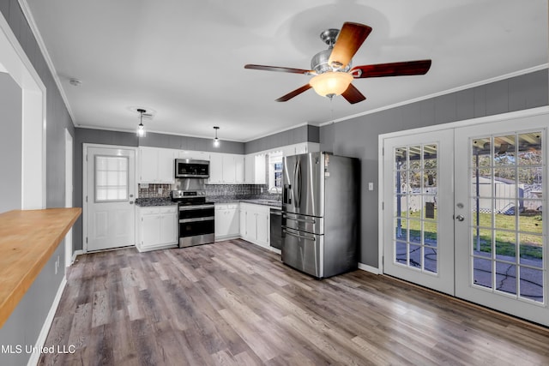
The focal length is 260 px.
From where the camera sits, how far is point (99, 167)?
5.16m

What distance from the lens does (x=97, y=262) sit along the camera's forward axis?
4.40 m

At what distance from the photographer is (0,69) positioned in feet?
6.44

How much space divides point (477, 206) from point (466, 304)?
43.4 inches

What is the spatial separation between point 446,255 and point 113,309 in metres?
3.82

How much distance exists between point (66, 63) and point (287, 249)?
3.52 metres

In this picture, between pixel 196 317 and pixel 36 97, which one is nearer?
pixel 36 97

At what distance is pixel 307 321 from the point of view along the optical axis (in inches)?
102

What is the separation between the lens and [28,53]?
183 cm

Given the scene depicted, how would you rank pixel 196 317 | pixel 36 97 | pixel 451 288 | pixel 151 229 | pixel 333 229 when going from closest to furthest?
pixel 36 97 < pixel 196 317 < pixel 451 288 < pixel 333 229 < pixel 151 229

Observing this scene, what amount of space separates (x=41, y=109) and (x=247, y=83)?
6.13 ft

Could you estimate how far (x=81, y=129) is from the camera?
500cm

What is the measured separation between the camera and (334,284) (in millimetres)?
3523

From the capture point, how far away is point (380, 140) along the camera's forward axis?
12.6ft

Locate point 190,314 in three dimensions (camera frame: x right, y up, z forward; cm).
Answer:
(-87, -135, 271)

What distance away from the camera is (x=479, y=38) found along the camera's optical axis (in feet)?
6.70

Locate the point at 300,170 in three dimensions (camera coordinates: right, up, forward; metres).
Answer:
(0.40, 0.20, 4.02)

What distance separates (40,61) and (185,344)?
2.64 metres

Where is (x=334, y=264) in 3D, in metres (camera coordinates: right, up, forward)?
(0.86, -1.17, 3.81)

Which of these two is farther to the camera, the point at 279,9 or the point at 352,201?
the point at 352,201

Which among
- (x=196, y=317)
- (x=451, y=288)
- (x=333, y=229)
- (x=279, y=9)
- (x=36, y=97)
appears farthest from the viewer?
(x=333, y=229)

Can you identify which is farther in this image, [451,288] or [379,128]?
[379,128]

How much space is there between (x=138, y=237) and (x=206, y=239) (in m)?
1.31
